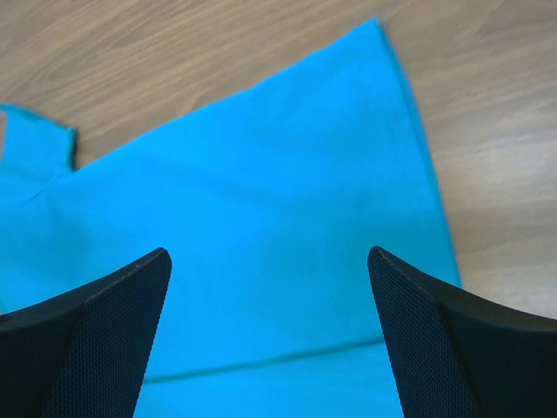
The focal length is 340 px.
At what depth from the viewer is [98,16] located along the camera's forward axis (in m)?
0.36

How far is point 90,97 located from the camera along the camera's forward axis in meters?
0.38

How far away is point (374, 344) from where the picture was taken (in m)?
0.26

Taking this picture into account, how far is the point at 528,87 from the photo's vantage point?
21.0 centimetres

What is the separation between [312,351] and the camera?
0.28 m

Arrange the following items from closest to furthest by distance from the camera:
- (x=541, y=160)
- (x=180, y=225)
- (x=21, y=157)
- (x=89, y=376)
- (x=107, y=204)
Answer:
(x=89, y=376) → (x=541, y=160) → (x=180, y=225) → (x=107, y=204) → (x=21, y=157)

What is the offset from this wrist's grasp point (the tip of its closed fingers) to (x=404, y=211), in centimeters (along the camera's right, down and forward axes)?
(9.5, -1.9, 9.7)

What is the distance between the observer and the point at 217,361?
0.33 meters

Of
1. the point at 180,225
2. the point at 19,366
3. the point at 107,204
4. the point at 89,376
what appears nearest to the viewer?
the point at 19,366

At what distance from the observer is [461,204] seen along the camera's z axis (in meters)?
0.23

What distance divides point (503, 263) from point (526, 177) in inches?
2.26

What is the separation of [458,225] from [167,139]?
0.27m

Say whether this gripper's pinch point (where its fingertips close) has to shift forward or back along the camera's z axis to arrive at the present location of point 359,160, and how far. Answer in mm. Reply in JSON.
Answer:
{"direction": "forward", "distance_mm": 108}

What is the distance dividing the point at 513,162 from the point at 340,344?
18.0 centimetres

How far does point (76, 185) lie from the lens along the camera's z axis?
15.60 inches

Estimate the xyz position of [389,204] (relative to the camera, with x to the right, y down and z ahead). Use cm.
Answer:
(7.9, -0.5, 25.0)

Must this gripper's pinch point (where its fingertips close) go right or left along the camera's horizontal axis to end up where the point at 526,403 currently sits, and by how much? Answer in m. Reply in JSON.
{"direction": "right", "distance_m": 0.048}

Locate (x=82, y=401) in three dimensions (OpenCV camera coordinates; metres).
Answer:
(-0.050, 0.048, 0.084)

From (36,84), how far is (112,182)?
0.18 meters

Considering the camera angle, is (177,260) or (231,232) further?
(177,260)

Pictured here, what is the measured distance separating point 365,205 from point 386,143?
48 mm

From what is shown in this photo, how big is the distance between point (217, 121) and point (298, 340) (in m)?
0.20

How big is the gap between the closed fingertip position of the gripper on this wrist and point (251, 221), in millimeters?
151

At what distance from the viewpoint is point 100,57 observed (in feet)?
1.20

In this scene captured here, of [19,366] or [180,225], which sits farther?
[180,225]

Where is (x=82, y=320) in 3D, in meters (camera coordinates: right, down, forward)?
(-0.050, 0.027, 0.084)

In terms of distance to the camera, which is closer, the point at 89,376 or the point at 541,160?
the point at 89,376
